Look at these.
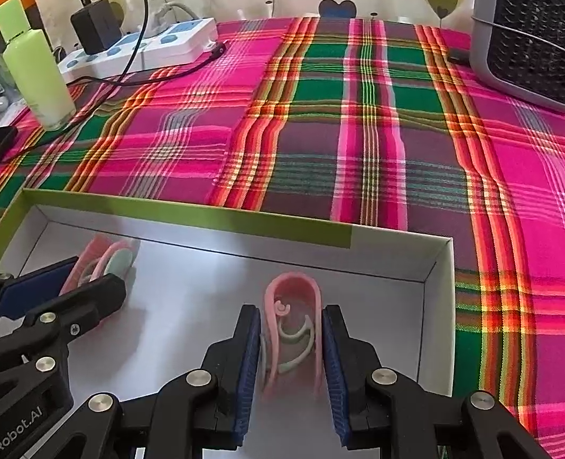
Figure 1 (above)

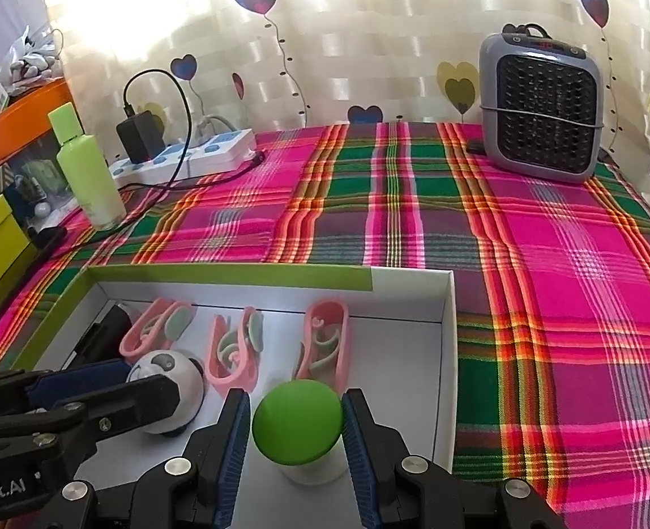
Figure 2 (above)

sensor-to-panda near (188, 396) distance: 14.7 centimetres.
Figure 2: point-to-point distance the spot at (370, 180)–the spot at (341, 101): 20.3 centimetres.
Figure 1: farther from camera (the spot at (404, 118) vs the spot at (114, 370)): The spot at (404, 118).
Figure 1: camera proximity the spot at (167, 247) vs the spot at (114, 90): The spot at (167, 247).
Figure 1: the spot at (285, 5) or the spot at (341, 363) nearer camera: The spot at (341, 363).
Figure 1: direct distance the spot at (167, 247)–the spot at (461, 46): 34.1 centimetres.
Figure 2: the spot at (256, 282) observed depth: 18.0 centimetres.
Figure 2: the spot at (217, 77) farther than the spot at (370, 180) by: 15.0 centimetres.
